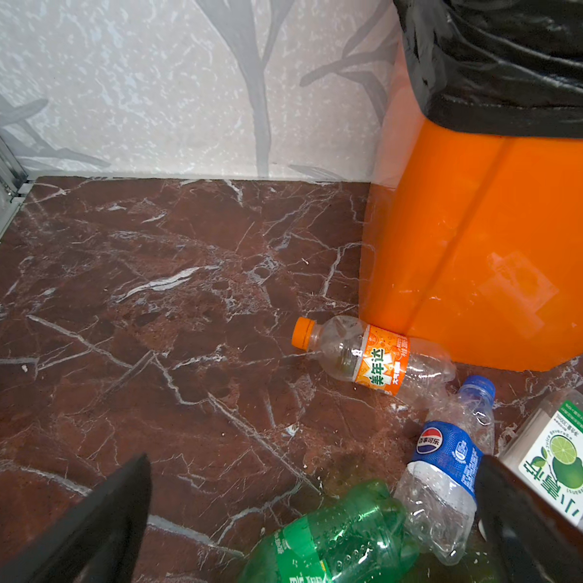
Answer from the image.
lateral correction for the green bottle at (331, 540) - 16 mm to the right
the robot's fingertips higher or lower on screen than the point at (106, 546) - higher
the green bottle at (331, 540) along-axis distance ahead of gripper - 71 mm
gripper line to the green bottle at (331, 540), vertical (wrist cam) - 163 mm down
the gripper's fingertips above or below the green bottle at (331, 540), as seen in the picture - above
